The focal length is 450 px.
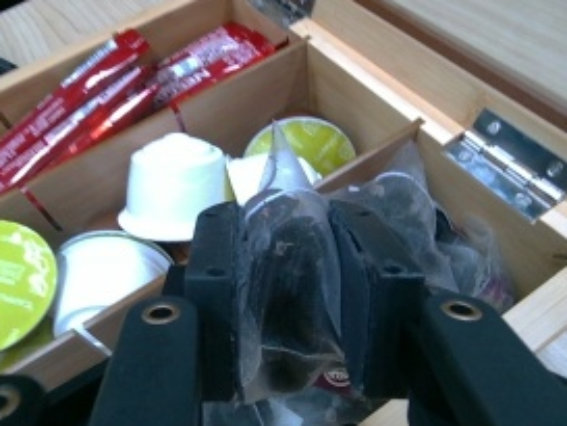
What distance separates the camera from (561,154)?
14.9 cm

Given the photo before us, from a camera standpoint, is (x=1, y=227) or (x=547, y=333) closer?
(x=547, y=333)

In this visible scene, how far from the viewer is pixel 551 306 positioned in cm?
13.1

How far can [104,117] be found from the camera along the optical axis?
0.193m

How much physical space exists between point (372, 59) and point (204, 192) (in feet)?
0.297

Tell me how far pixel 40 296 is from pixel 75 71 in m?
0.115

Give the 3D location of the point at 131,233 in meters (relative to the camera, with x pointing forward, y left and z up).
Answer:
(0.171, 0.059, -0.008)

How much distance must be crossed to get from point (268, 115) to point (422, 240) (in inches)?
3.85

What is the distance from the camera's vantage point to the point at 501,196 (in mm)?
154

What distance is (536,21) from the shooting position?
0.313m

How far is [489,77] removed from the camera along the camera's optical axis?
16.3 cm

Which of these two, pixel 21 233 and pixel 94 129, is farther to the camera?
pixel 94 129

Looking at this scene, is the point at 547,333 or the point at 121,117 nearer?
the point at 547,333

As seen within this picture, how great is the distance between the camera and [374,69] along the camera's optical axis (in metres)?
0.190

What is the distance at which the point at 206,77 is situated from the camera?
0.217 metres

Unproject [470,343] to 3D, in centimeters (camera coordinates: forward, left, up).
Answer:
(6.4, -2.5, -1.8)

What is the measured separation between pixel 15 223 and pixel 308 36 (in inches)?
5.81
